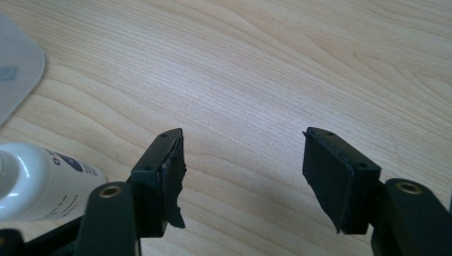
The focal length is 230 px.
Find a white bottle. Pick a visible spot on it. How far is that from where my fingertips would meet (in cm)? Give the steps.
Where the fingertips would meet: pixel (243, 141), depth ≈ 11.2 cm
White bottle: pixel (36, 180), depth ≈ 8.8 cm
Forward = object depth − fingertip depth = 8.8 − 11.2 = -2.4 cm
Right of the fingertips ≈ -8.1 cm
Down from the fingertips ≈ 1.4 cm
Distance = √(forward² + right² + down²) = √((-2.4)² + (-8.1)² + 1.4²) = 8.6 cm
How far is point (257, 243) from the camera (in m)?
0.12
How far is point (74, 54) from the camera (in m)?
0.17
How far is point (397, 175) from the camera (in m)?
0.13
